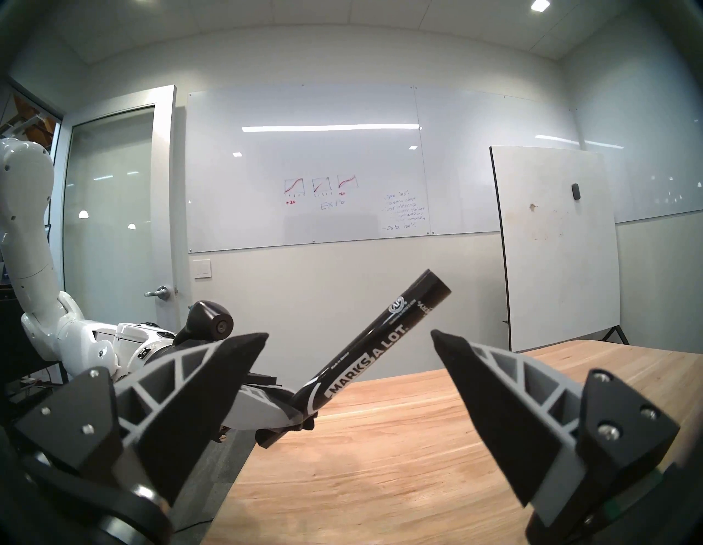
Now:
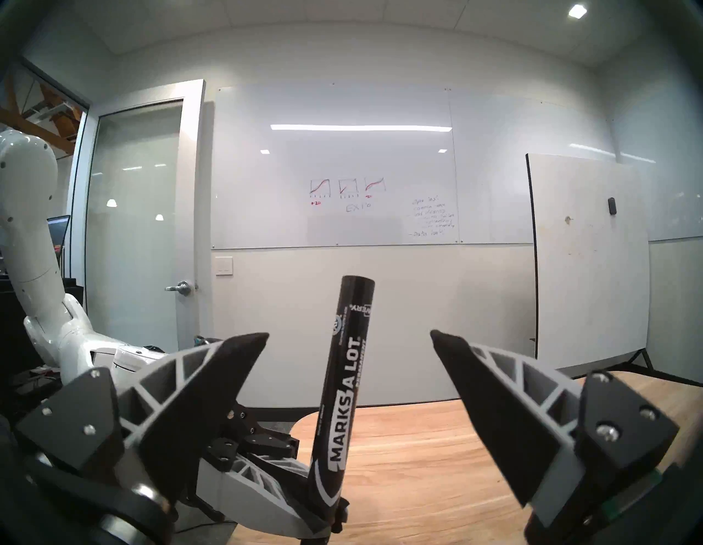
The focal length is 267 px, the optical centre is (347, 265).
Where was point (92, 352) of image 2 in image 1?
[94, 331]
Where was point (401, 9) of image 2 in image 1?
[366, 10]
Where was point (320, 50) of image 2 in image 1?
[288, 53]
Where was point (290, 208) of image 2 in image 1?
[265, 208]
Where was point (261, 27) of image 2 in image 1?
[229, 32]
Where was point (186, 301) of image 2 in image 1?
[166, 306]
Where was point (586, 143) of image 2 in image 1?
[550, 133]
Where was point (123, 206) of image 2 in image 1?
[98, 216]
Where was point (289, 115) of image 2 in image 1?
[260, 117]
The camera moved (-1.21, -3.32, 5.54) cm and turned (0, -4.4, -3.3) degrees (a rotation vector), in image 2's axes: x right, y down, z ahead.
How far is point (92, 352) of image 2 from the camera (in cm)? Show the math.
Same point in image 1: (94, 331)
Lens distortion: too large to triangulate
Estimated depth ≈ 24.8 cm
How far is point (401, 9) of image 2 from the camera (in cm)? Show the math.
Same point in image 1: (366, 10)
Lens distortion: too large to triangulate
Estimated depth ≈ 173.8 cm
